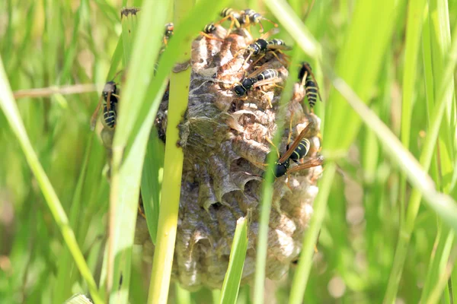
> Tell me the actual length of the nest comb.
0.07m
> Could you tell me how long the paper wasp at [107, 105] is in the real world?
0.02m
